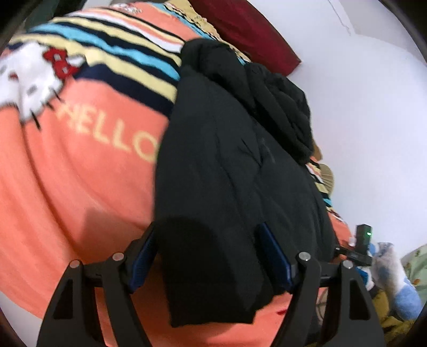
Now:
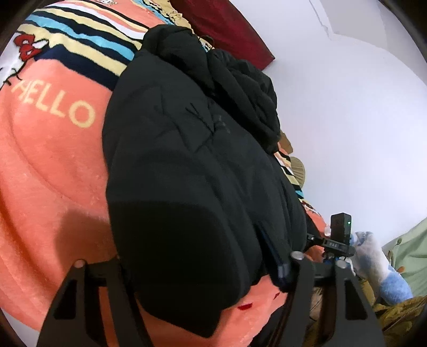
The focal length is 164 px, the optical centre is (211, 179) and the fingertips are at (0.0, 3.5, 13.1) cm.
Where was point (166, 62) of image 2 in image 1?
[212, 83]
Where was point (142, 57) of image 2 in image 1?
[191, 78]
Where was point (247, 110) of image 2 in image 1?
[286, 129]
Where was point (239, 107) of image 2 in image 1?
[279, 127]
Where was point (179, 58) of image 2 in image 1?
[222, 78]
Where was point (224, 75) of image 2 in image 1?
[263, 94]
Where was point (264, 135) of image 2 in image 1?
[301, 152]
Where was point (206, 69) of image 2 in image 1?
[247, 87]
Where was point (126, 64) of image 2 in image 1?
[175, 86]
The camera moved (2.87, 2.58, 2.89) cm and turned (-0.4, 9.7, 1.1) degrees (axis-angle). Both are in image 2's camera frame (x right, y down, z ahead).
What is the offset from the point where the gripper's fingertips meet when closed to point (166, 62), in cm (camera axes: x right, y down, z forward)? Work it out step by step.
In image 1: (212, 83)
Lens distortion: too large to triangulate
Depth ≈ 20.1 cm
Right of the camera ≈ -6.9 cm
Down from the camera ≈ -18.3 cm
From the fingertips = (right, down, depth) - fingertips = (-6.9, -18.3, 20.1) - (0.0, 3.5, 13.1) = (-6.9, -21.8, 7.0) cm
Between the fingers? no
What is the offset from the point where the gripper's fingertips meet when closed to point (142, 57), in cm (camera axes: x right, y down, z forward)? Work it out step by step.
In image 1: (191, 78)
Lens distortion: too large to triangulate
Depth ≈ 16.6 cm
Right of the camera ≈ -9.5 cm
Down from the camera ≈ -16.9 cm
From the fingertips = (right, down, depth) - fingertips = (-9.5, -16.9, 16.6) - (0.0, 3.5, 13.1) = (-9.5, -20.4, 3.5) cm
Between the fingers? no
